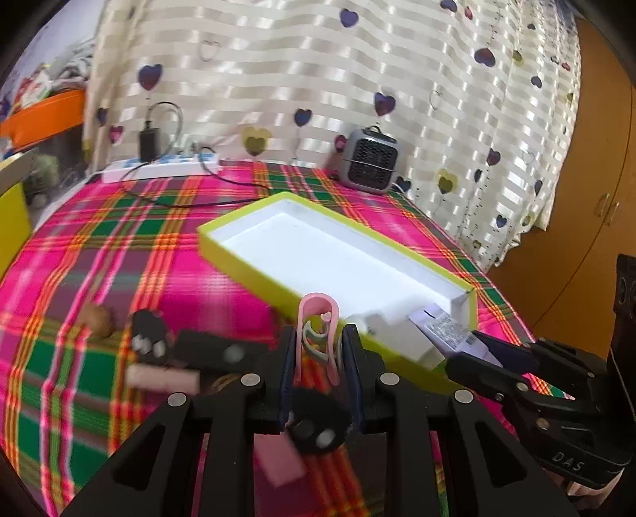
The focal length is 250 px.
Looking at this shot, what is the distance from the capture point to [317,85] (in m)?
0.417

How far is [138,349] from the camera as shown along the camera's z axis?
0.134 meters

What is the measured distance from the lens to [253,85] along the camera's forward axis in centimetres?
39.2

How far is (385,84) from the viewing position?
443mm

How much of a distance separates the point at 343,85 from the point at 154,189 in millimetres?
442

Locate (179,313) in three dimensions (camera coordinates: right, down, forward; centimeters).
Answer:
(-11.7, 3.6, 18.0)

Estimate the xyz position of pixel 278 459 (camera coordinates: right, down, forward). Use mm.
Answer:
(-21, 101, 101)

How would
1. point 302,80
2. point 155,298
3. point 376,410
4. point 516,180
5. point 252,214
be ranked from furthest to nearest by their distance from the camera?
point 516,180, point 302,80, point 252,214, point 155,298, point 376,410

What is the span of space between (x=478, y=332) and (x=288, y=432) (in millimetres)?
137

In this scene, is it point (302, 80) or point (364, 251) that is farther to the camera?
point (302, 80)

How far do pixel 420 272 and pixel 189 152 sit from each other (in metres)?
0.475

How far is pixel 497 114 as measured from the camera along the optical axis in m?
0.442

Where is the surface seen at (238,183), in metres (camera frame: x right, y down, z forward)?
(-0.143, -0.155, 0.405)

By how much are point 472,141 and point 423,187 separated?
8.37 inches

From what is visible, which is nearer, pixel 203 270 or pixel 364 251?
pixel 203 270

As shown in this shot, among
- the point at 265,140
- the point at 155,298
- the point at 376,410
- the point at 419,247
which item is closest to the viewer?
the point at 376,410

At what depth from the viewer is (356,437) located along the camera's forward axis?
0.450ft

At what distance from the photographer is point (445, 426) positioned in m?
0.061

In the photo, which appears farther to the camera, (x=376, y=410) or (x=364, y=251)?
(x=364, y=251)

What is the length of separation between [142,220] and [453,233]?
2.700 feet

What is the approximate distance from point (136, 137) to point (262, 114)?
30.4cm

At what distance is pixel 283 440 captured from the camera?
0.110m

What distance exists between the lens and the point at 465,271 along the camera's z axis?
0.348 m
